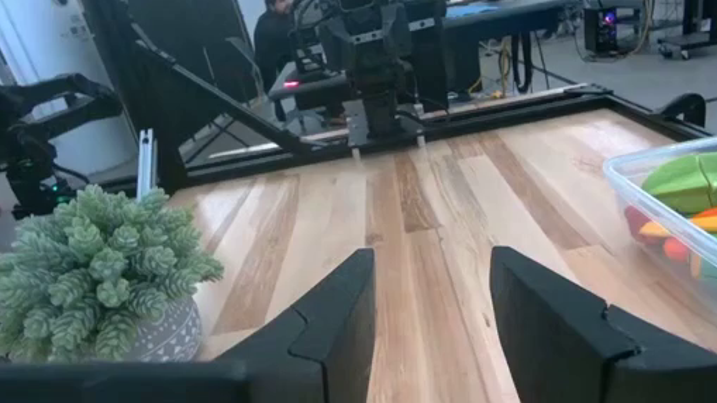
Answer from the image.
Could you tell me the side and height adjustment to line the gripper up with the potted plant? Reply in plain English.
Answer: Translate 19.0 cm to the left and 9.1 cm down.
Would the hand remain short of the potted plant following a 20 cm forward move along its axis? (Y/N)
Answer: N
